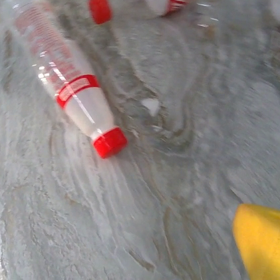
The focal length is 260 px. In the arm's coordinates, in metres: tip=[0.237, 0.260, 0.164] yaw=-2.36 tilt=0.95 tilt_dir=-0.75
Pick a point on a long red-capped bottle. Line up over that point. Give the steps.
Long red-capped bottle: at (64, 77)
Where the gripper would land: (116, 244)
Gap right in the picture ≈ -0.042 m
Gap up in the picture ≈ 0.140 m
Picture right, in the arm's axes = (cos(yaw), sin(yaw)) = (cos(-2.36), sin(-2.36)) = (-0.710, -0.704)
Picture up, in the arm's axes = (-sin(yaw), cos(yaw)) = (0.704, -0.710)
Move = gap right × picture right + gap up × picture up = -0.042 × (-0.710, -0.704) + 0.140 × (0.704, -0.710) = (0.128, -0.070) m
Goal = tip + move = (0.237, 0.260) + (0.128, -0.070) = (0.365, 0.190) m
Length of the move = √(0.128² + (-0.070)²) = 0.146 m
Lined up already (within 0.02 m)? 0.146 ≥ 0.02, so no
